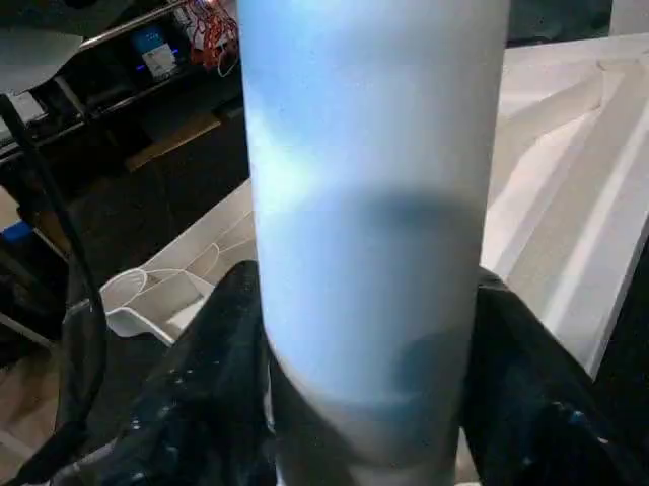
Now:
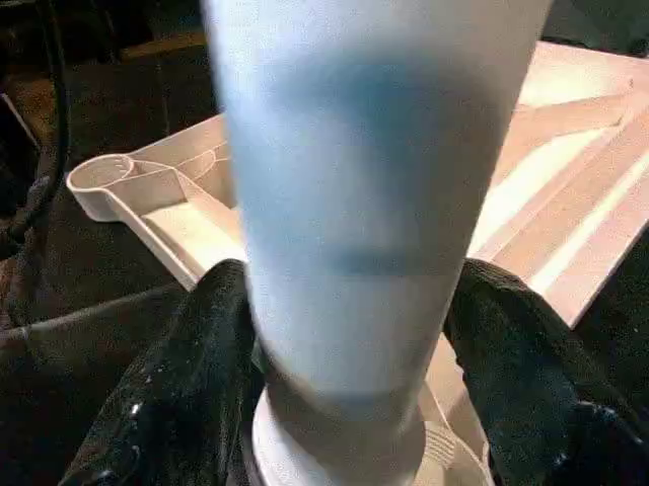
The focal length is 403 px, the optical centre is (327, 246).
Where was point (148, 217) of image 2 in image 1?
[170, 322]
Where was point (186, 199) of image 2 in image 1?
[200, 296]
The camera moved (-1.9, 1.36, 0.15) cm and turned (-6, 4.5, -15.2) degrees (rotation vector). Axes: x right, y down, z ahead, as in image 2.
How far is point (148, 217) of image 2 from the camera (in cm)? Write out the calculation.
Match in image 1: (170, 322)
Lens distortion: small
Without the rotation = (170, 322) rotated by (6, -4.5, 15.2) degrees = (125, 232)
Shift in x = 125 - 148 = -23 px
Pixels from centre = 125 - 327 = -202 px
Depth = (focal length * move right - pixels from centre * move ahead) / shift = (403 * (-1.9) - (-202) * 0.15) / (-23) = (-765.7 - (-30.3)) / (-23) = -735.4 / (-23) = 32.0 cm
